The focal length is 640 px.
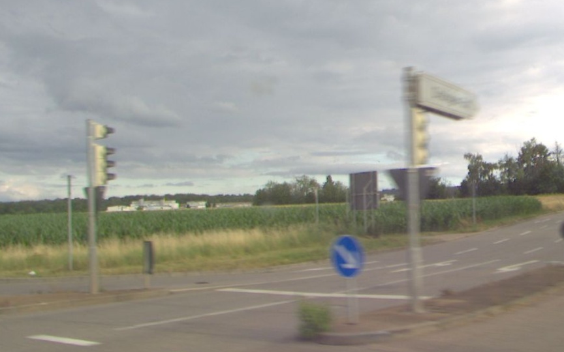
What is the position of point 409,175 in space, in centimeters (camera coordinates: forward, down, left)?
(996, -3, -201)

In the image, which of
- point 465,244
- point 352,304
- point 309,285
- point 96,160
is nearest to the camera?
point 352,304

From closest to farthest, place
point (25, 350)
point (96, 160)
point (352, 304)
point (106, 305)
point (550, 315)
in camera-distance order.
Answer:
point (25, 350) → point (550, 315) → point (352, 304) → point (106, 305) → point (96, 160)

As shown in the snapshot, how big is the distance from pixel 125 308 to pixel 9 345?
13.0ft

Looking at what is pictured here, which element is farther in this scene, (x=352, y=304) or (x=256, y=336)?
(x=352, y=304)

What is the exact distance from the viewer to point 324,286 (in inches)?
642

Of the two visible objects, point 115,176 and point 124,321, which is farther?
point 115,176

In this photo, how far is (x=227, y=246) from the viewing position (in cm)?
2782

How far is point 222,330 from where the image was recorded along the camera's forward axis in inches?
394

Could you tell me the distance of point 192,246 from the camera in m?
27.5

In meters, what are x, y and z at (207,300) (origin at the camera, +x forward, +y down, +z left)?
(14.10, 2.56, 1.51)

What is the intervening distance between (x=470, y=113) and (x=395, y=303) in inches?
148

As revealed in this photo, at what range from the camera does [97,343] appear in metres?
9.18

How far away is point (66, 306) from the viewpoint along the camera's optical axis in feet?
45.7

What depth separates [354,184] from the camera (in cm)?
3457

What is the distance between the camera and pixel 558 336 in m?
8.10

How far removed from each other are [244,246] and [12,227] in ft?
56.9

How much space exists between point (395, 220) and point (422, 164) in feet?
108

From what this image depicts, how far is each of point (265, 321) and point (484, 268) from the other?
10390mm

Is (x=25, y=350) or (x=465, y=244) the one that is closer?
(x=25, y=350)

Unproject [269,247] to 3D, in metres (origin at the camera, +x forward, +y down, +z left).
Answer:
(29.04, 3.06, 0.46)

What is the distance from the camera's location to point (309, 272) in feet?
69.7

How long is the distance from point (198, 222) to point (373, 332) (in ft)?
111
